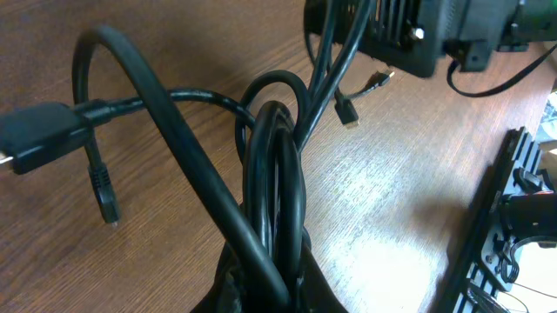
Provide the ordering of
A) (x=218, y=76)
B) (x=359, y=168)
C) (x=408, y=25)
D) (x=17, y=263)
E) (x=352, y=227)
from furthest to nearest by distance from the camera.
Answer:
(x=359, y=168)
(x=352, y=227)
(x=218, y=76)
(x=17, y=263)
(x=408, y=25)

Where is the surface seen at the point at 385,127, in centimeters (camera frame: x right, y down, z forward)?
(13.9, -3.9, 36.9)

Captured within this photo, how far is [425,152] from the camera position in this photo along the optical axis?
39.2 cm

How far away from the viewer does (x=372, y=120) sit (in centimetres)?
36.2

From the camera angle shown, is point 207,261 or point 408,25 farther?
point 207,261

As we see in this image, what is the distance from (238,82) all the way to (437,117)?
1.021 ft

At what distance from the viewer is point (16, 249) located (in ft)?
0.613

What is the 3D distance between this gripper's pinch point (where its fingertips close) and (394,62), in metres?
0.135

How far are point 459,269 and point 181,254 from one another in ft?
1.136

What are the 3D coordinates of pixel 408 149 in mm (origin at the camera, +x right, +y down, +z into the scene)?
(174, -10, 378)

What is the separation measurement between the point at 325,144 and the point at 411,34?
0.568 feet

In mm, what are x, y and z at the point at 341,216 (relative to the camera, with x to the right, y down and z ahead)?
(68, 65, 306)

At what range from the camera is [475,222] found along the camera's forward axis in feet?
1.320

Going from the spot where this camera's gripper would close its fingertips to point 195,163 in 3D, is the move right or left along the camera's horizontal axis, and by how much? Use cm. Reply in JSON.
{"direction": "left", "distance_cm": 1.9}

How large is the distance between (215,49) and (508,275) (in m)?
0.457

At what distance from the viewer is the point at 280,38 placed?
327mm

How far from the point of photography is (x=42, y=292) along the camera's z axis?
187 mm

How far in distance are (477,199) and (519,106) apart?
0.886 feet

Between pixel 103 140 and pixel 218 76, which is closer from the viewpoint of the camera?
pixel 103 140

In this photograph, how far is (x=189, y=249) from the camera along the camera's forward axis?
0.765 feet

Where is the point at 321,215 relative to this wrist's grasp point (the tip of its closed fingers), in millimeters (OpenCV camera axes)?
(45, 27, 201)

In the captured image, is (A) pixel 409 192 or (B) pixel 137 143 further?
(A) pixel 409 192

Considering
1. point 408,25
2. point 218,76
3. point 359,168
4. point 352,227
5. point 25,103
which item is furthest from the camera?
point 359,168

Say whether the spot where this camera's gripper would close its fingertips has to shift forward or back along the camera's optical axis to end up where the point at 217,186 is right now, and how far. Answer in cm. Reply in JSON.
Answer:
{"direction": "back", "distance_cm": 2.8}

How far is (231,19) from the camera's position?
11.94 inches

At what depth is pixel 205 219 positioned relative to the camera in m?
0.245

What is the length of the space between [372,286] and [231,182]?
19.0 cm
